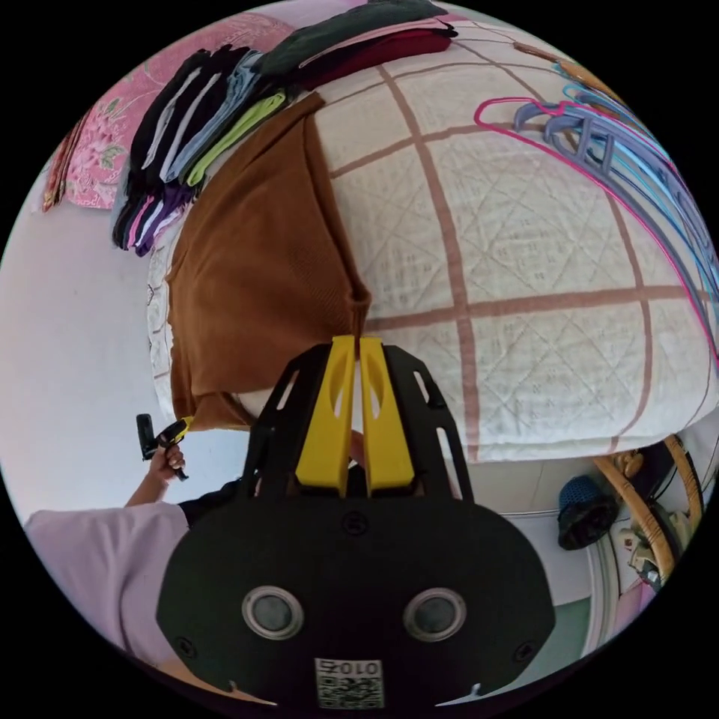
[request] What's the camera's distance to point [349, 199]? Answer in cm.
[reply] 20.6 cm
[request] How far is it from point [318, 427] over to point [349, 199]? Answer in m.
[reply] 0.259 m
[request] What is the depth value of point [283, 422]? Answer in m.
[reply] 0.075 m
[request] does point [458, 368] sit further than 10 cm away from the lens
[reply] yes
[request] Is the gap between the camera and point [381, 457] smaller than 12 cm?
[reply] yes
